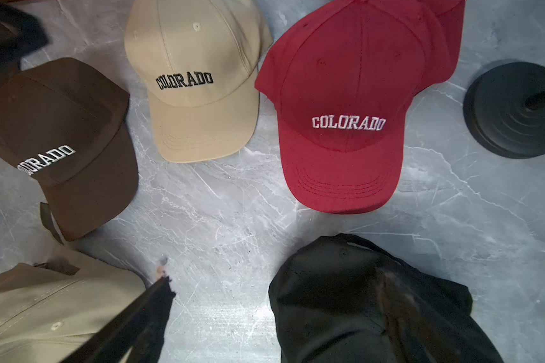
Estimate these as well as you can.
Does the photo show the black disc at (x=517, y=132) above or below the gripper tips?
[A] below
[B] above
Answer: [B]
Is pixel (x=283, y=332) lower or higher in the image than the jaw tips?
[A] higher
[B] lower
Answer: [B]
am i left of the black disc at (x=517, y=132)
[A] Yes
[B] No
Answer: [A]
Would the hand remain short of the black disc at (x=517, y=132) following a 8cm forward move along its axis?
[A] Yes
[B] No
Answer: [A]
